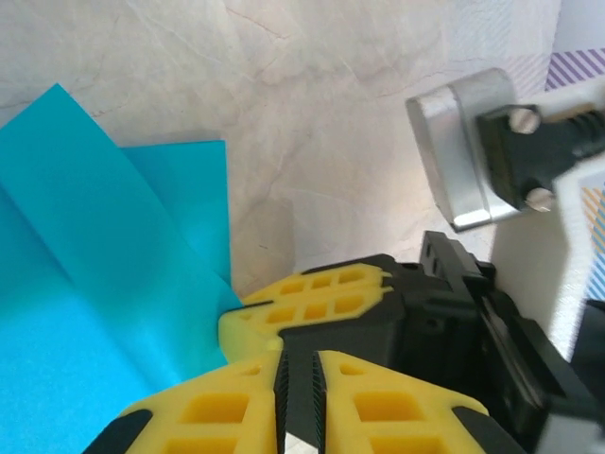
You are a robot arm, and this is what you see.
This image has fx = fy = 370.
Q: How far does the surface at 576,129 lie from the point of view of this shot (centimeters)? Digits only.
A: 8.5
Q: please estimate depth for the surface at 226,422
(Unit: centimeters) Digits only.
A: 7.1
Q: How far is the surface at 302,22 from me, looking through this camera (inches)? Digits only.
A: 5.7
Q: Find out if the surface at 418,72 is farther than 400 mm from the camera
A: Nope
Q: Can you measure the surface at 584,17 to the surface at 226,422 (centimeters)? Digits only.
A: 62.0
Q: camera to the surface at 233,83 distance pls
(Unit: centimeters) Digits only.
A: 12.7
